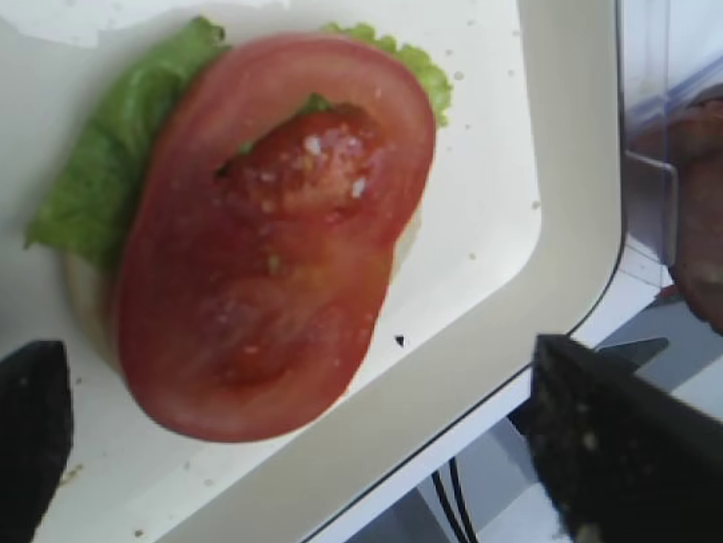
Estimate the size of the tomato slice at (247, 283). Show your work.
Physical size ≈ 9.0 cm
Endpoints: (194, 434), (335, 36)
Size in pixels = √((335 - 194)² + (434 - 36)²) = 422 px
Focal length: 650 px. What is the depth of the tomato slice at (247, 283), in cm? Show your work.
Distance = focal length × physical size / size in pixels = 650 × 9.0 / 422 = 13.9 cm
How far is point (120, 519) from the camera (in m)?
0.183
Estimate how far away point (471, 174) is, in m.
0.197
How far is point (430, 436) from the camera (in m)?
0.201
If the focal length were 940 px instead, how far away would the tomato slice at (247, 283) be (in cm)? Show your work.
Distance = focal length × physical size / size in pixels = 940 × 9.0 / 422 = 20.0 cm
